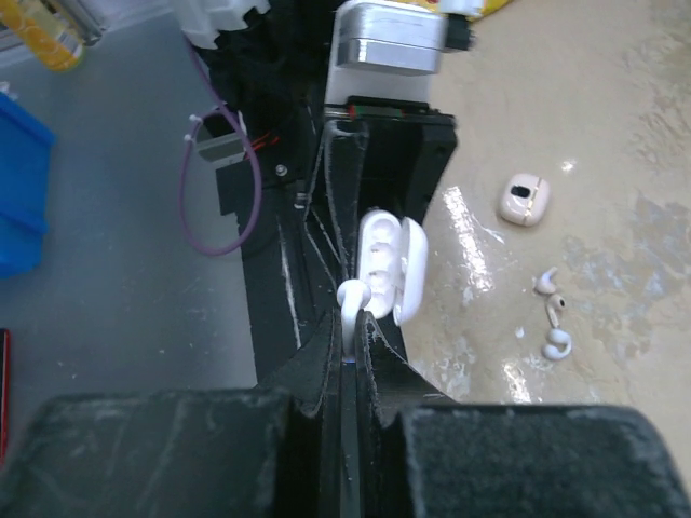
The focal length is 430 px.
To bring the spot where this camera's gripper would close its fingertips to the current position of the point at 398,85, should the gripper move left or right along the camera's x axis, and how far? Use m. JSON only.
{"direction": "right", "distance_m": 0.025}

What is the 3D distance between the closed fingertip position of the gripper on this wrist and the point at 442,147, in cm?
13.1

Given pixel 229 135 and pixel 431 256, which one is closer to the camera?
pixel 431 256

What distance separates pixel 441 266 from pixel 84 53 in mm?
628

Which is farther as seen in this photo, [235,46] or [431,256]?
[431,256]

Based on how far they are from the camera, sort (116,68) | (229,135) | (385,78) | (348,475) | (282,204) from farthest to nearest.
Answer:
(116,68), (229,135), (282,204), (385,78), (348,475)

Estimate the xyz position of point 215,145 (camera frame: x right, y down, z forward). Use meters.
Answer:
(-0.173, -0.150, 0.527)

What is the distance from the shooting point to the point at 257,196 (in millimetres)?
439

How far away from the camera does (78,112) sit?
597 millimetres

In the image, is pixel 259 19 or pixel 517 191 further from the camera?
pixel 517 191

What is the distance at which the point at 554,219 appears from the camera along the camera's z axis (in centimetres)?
43.1

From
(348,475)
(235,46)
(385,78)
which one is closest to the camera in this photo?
(348,475)

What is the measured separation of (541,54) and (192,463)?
0.589m

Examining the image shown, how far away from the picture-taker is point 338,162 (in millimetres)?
229

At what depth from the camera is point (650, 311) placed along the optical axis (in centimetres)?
38.6

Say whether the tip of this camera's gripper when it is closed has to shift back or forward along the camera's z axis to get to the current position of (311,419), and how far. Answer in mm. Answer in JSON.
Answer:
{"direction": "back", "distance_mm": 106}

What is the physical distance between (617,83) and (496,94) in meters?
0.131

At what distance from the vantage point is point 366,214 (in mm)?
255

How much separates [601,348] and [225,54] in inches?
16.96

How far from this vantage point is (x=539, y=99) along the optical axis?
48.0 centimetres

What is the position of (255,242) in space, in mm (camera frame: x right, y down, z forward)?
(-110, -26, 475)

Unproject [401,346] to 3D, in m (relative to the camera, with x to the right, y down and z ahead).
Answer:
(0.046, 0.079, 0.415)

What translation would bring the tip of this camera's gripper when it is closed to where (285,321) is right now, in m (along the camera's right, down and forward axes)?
(-0.069, 0.039, 0.289)

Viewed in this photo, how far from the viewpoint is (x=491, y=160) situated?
0.465m

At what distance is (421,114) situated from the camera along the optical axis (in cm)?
24.1

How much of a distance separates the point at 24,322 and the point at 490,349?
0.527 m

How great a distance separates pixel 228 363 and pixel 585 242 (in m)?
0.379
